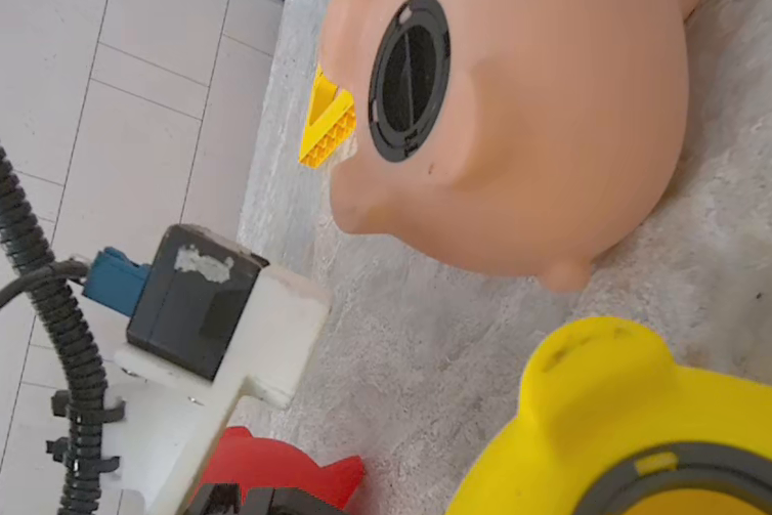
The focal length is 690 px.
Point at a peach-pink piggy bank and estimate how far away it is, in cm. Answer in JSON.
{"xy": [508, 45], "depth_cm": 17.9}
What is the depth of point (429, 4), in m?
0.197
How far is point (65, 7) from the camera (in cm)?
75.3
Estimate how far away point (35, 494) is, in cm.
74.7
